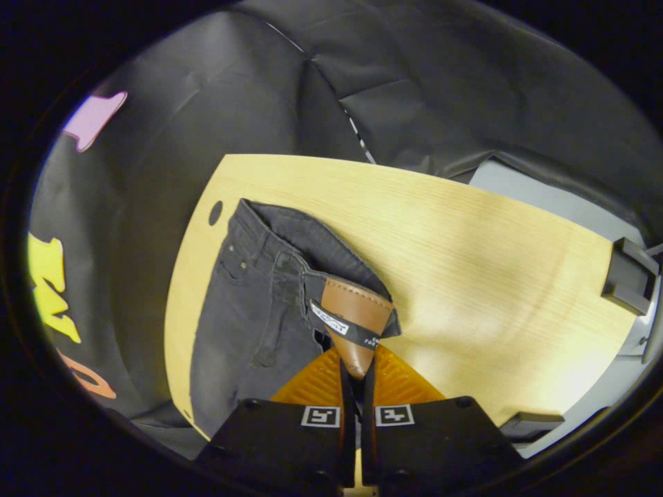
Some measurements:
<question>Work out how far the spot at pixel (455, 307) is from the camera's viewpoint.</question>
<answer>139 millimeters</answer>
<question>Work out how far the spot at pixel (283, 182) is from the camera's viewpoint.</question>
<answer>296 millimeters</answer>
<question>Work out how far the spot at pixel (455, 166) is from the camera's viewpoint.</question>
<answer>915 millimeters</answer>
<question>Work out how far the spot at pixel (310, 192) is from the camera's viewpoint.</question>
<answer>259 millimeters</answer>
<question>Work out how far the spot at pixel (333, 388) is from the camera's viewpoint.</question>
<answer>84 millimeters</answer>
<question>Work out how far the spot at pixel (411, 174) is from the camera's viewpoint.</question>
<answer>190 millimeters</answer>
